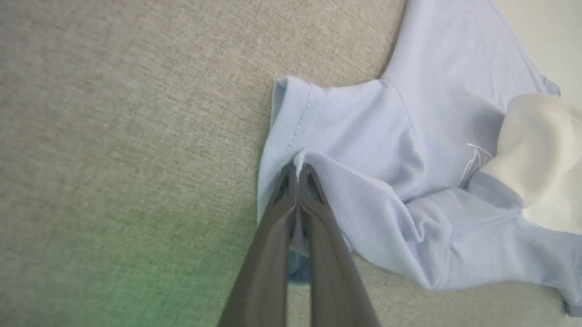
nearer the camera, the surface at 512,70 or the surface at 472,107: The surface at 472,107
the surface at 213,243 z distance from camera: 87 mm
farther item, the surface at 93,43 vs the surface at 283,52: The surface at 283,52
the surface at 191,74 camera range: 88 mm
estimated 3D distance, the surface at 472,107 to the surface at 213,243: 207 mm
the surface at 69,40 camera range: 72 mm
